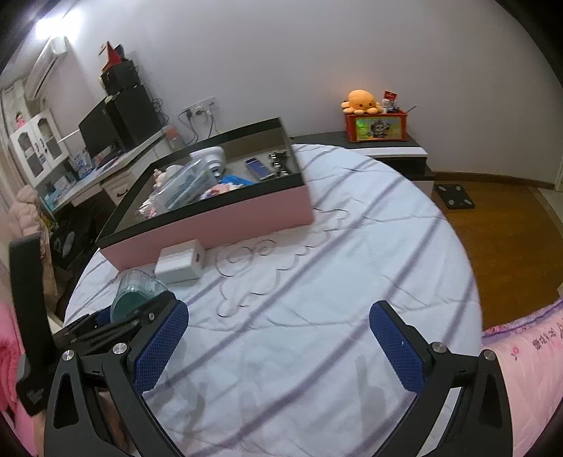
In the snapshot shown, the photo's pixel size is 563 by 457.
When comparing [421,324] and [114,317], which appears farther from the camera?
[114,317]

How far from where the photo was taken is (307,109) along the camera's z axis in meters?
1.099

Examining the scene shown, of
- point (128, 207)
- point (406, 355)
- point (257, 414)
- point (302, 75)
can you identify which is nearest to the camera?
point (406, 355)

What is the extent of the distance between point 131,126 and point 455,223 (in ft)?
6.530

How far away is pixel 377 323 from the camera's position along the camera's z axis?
3.87 inches

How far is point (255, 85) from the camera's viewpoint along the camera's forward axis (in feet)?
3.323

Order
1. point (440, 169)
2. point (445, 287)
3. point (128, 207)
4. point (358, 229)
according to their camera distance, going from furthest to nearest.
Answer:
point (440, 169) > point (128, 207) > point (358, 229) > point (445, 287)

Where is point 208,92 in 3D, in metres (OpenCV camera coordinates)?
(-0.420, -0.908, 1.050)

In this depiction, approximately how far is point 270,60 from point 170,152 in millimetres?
843

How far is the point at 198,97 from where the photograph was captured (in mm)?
1072

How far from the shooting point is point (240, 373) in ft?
0.434

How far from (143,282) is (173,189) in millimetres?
132

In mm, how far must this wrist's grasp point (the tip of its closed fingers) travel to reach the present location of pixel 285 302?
39

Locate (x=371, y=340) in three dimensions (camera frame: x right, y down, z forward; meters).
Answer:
(0.064, 0.068, 0.126)

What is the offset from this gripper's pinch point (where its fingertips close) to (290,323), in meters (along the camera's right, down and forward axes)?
(0.009, 0.025, 0.023)

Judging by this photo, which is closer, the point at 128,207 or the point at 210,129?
the point at 128,207

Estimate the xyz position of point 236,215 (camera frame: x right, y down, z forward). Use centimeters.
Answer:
(-3.9, -2.5, 20.7)

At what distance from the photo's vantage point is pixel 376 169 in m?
0.259

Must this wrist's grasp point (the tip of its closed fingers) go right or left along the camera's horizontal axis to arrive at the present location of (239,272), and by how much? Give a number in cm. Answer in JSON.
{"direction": "left", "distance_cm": 3.7}

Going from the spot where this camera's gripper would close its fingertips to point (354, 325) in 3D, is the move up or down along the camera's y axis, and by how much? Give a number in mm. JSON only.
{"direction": "down", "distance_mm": 23}

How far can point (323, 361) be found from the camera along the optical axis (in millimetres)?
126

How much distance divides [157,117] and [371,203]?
1468 mm

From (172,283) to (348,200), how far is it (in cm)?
21.3

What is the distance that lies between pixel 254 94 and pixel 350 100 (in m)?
0.553

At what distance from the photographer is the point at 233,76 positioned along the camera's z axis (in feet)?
3.194

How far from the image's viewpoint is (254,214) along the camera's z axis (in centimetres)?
20.8
